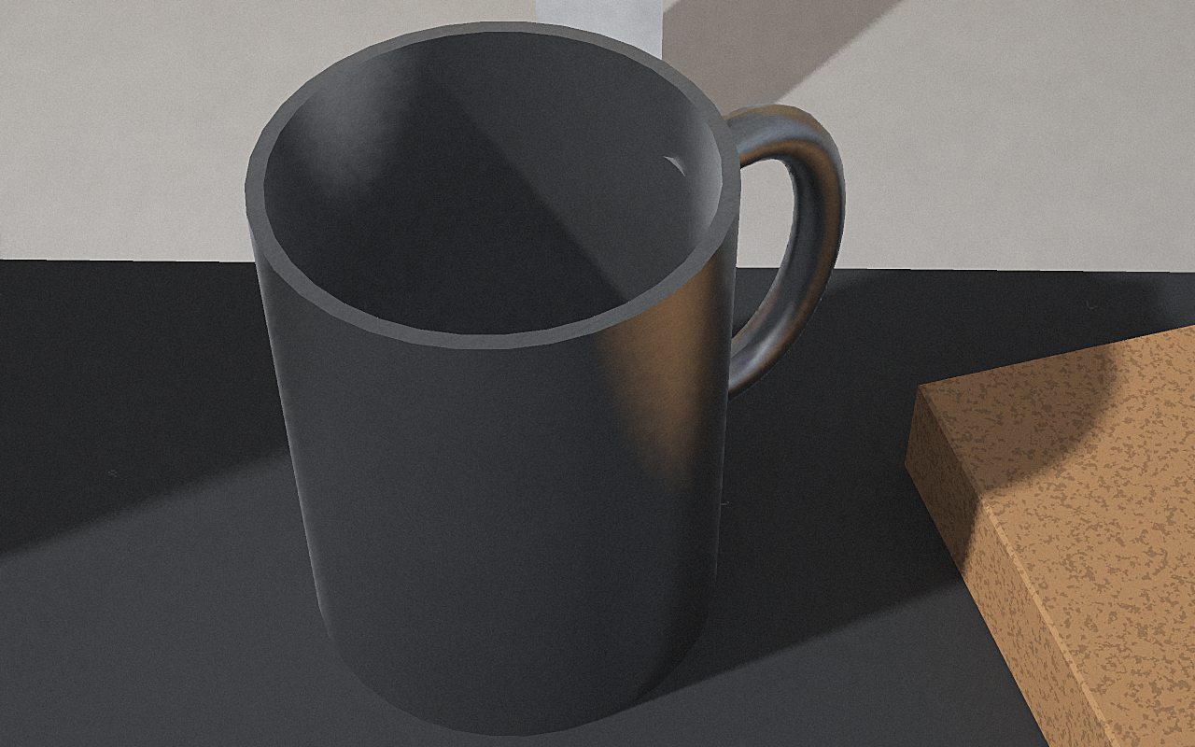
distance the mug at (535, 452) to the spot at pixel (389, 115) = 0.07 m
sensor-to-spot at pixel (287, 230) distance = 0.33 m
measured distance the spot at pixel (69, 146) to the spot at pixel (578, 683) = 1.61 m
